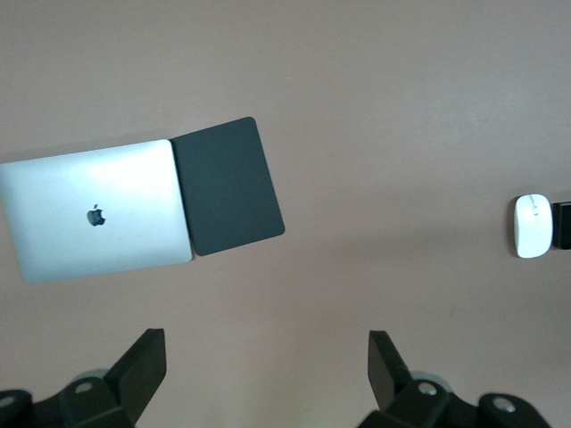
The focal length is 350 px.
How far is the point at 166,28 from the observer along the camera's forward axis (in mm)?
555

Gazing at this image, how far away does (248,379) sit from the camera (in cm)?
63.9

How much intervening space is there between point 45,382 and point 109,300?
8.03 inches

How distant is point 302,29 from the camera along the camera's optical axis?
559mm

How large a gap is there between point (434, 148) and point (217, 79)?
1.254ft

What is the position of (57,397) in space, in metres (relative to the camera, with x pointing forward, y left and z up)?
(0.104, 0.070, -0.054)

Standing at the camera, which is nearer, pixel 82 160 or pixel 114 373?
pixel 114 373

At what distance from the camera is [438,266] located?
617mm

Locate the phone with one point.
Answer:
[564, 226]

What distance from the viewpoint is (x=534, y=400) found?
65.3cm

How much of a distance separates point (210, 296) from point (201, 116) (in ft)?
1.024

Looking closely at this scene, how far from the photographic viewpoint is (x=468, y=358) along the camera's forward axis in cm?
64.1

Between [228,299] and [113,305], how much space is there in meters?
0.207

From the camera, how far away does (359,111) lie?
57.8 cm

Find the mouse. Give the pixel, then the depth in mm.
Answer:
(533, 227), 588 mm

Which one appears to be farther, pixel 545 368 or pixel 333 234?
pixel 545 368

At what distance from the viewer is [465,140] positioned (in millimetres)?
587

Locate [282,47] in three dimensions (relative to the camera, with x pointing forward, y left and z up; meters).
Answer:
(0.562, 0.010, 0.278)
